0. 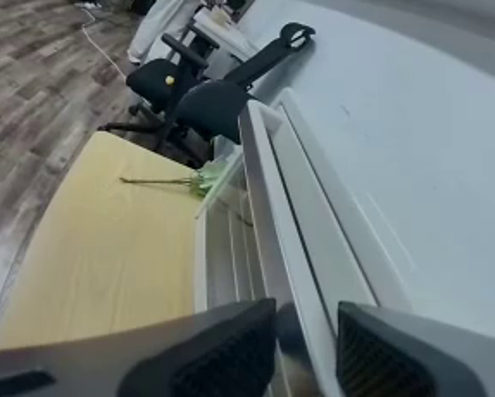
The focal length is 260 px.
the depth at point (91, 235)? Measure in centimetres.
34.0 centimeters
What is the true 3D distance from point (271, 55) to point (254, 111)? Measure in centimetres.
126.5 centimeters
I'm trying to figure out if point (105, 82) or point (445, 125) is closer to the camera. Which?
Point (445, 125)
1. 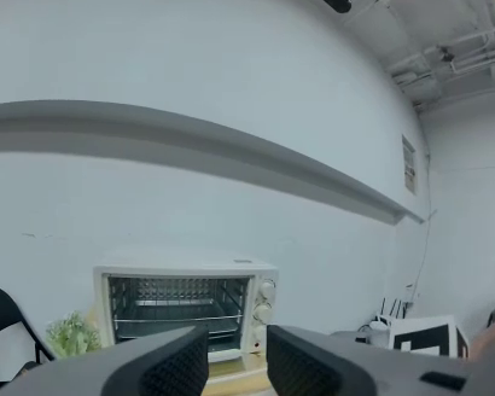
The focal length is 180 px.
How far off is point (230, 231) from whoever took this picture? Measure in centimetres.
85.3 centimeters
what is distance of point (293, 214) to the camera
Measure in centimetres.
102.6 centimeters
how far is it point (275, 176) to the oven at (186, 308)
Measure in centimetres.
77.2 centimeters
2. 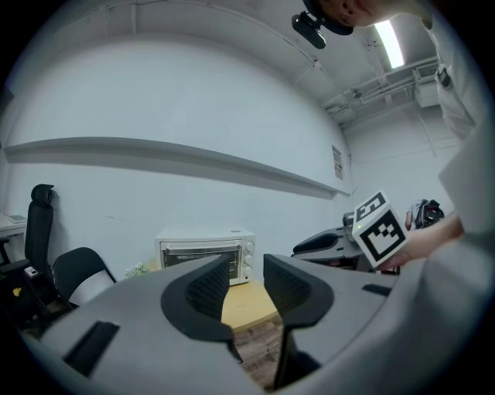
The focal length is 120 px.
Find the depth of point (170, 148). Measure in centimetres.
67.8 centimeters
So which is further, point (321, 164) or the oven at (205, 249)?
Point (321, 164)
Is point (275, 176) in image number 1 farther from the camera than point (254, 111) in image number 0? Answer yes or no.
Yes
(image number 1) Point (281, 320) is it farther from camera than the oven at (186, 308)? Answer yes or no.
Yes
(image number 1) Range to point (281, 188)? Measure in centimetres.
100.9 centimeters
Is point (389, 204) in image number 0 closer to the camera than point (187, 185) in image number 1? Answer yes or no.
Yes
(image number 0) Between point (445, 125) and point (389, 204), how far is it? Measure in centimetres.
25.3 centimeters
